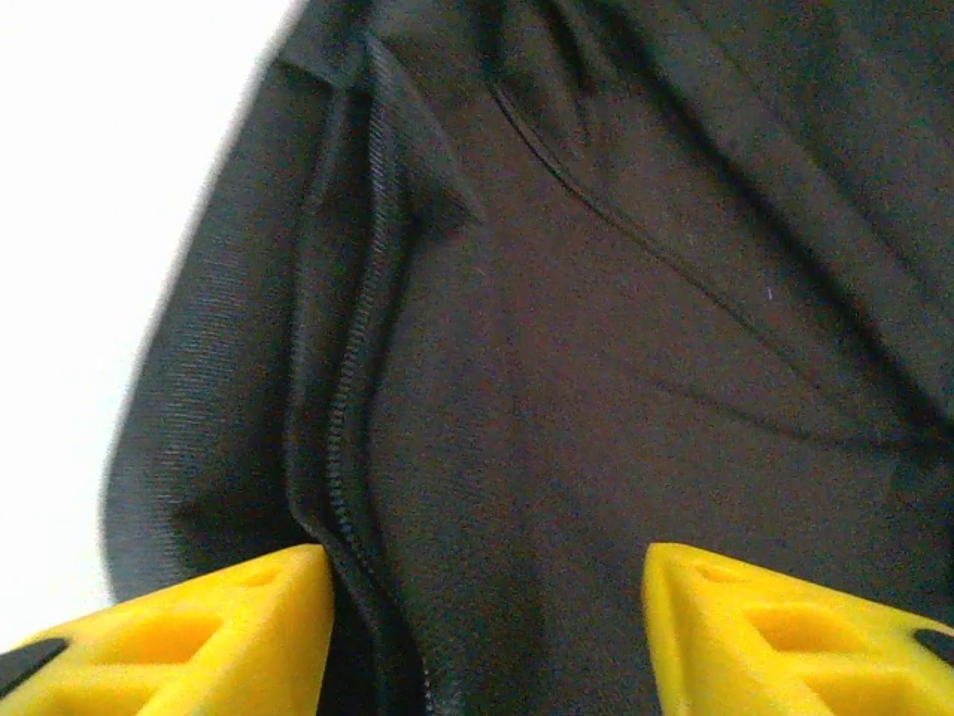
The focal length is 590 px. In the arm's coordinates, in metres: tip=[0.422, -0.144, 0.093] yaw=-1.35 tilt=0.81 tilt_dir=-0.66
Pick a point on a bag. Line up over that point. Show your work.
Bag: at (558, 287)
Where the gripper would land: (448, 559)
Gap right in the image ≈ 0.070 m
Gap up in the image ≈ 0.058 m
Image right, in the arm's axes = (cos(yaw), sin(yaw)) = (cos(-1.35), sin(-1.35)) = (0.219, -0.976)
Image up, in the arm's axes = (-sin(yaw), cos(yaw)) = (0.976, 0.219)
Move = gap right · image right + gap up · image up = 0.070 · (0.219, -0.976) + 0.058 · (0.976, 0.219) = (0.072, -0.056) m
Goal = tip + move = (0.422, -0.144) + (0.072, -0.056) = (0.494, -0.200) m
Distance to move = √(0.072² + (-0.056)²) = 0.091 m
Lined up before moving (within 0.02 m)? 0.091 ≥ 0.02, so no
